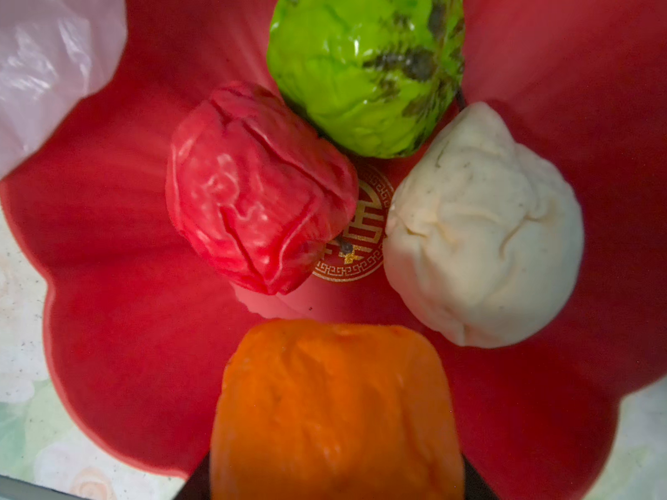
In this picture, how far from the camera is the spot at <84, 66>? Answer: 10.2 cm.
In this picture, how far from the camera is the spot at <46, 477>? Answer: 16.5 cm.
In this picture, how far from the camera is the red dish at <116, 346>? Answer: 11.8 cm.
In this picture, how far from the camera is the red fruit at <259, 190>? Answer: 8.6 cm.
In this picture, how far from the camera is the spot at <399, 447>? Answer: 5.7 cm.
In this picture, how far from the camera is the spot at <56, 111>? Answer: 10.6 cm.
